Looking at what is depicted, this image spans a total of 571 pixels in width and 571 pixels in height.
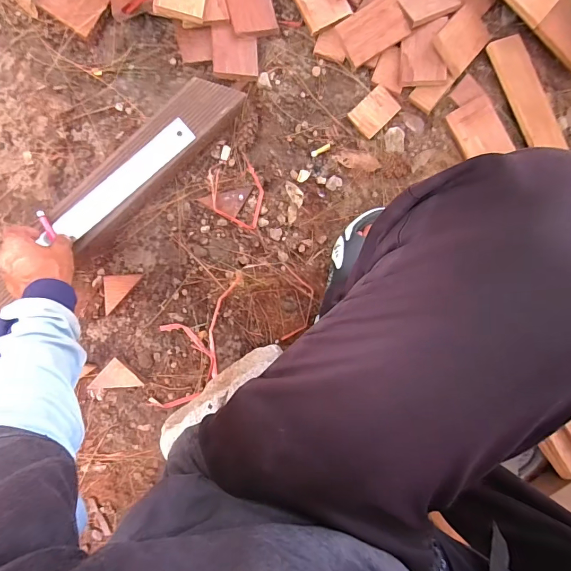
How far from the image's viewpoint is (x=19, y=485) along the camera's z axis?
17.2cm

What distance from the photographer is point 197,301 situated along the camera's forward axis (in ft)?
1.908

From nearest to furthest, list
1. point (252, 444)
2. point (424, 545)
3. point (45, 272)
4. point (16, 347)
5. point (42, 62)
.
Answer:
1. point (252, 444)
2. point (424, 545)
3. point (16, 347)
4. point (45, 272)
5. point (42, 62)

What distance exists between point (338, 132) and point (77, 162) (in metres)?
0.398

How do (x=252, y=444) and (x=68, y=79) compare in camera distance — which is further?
(x=68, y=79)

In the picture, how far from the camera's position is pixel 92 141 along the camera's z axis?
568 millimetres

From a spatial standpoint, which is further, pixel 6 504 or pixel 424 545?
pixel 424 545

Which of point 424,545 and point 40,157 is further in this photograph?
point 40,157

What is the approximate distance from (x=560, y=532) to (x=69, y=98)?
0.813 m

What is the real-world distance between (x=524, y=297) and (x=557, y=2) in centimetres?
65.3

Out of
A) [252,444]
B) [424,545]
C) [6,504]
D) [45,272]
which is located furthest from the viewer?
[45,272]

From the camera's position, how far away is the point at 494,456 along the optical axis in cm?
20.5

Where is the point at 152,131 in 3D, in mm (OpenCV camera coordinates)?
(-186, -214, 524)

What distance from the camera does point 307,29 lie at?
57.1 cm

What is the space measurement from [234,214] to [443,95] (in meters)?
0.373

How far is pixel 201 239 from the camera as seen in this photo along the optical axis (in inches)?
22.75

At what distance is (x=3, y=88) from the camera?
0.549 m

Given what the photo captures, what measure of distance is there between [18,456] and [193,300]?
14.62 inches

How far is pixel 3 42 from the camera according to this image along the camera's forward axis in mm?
552

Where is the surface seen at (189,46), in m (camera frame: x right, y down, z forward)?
(-0.139, -0.345, 0.546)

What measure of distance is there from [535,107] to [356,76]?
0.276 m

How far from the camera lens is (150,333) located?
0.577m

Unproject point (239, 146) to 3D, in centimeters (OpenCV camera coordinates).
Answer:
(-6.9, -20.9, 56.6)
